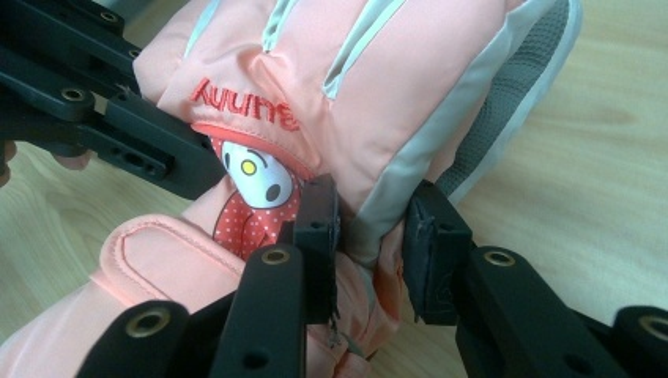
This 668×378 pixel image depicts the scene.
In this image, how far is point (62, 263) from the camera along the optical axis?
0.753ft

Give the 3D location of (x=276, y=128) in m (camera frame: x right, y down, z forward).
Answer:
(-0.015, -0.016, 0.091)

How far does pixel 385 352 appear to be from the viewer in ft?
0.505

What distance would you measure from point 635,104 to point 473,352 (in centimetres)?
18.8

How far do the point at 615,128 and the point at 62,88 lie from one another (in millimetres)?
235

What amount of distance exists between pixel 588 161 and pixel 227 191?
0.573 feet

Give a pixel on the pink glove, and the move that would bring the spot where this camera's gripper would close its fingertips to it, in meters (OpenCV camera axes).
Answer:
(394,87), offset (0.005, -0.030, -0.035)

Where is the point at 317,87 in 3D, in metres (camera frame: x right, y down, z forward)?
(-0.004, -0.026, 0.087)

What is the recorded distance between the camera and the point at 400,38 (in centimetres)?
7.6

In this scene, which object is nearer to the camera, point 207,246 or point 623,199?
point 207,246

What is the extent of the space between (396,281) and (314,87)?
0.194 ft

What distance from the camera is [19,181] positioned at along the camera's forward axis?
282 millimetres

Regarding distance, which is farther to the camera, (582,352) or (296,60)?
(296,60)

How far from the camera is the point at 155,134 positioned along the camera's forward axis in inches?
3.67

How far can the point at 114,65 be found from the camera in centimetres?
12.2

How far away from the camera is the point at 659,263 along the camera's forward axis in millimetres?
143

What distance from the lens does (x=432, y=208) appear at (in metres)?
0.080

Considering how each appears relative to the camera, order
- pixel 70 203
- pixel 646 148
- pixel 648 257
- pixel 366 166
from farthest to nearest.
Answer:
pixel 70 203, pixel 646 148, pixel 648 257, pixel 366 166
